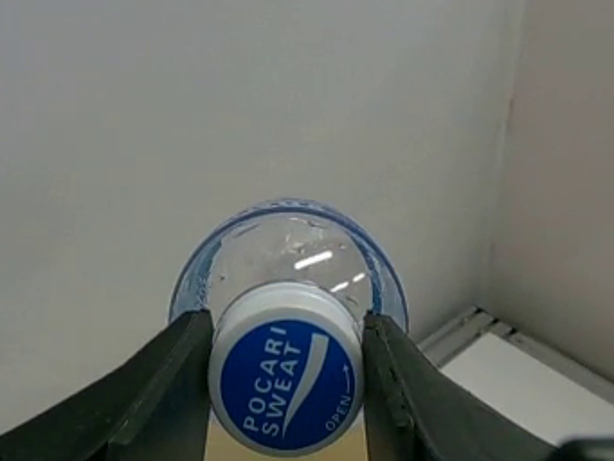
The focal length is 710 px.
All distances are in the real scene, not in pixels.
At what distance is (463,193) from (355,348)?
800mm

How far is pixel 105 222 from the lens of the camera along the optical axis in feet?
1.81

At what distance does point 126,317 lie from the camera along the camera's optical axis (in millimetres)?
603

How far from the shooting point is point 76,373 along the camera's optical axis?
0.59 m

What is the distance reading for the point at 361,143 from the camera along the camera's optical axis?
0.73m

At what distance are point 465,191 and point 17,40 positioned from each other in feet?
2.01

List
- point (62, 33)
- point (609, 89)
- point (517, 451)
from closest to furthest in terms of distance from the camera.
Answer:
1. point (517, 451)
2. point (62, 33)
3. point (609, 89)

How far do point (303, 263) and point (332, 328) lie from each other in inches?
1.64

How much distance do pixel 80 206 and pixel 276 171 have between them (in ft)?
0.64

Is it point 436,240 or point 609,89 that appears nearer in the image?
point 609,89

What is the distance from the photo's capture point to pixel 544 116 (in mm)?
888

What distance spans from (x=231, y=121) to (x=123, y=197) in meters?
0.11

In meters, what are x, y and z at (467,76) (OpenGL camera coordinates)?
(0.187, 0.179, -0.821)

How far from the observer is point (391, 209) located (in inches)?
32.13

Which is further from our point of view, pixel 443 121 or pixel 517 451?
pixel 443 121

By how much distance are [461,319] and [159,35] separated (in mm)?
652

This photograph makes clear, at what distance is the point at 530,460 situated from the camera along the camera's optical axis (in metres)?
0.07

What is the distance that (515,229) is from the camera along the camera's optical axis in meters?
0.99

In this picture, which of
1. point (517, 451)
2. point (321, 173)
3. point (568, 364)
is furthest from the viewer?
point (568, 364)

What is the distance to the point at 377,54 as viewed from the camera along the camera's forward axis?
27.50 inches

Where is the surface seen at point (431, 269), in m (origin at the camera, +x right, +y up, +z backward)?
(0.165, -0.051, -0.934)

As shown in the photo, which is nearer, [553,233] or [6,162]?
[6,162]

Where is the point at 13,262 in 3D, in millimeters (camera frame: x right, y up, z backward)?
(-211, -23, -509)
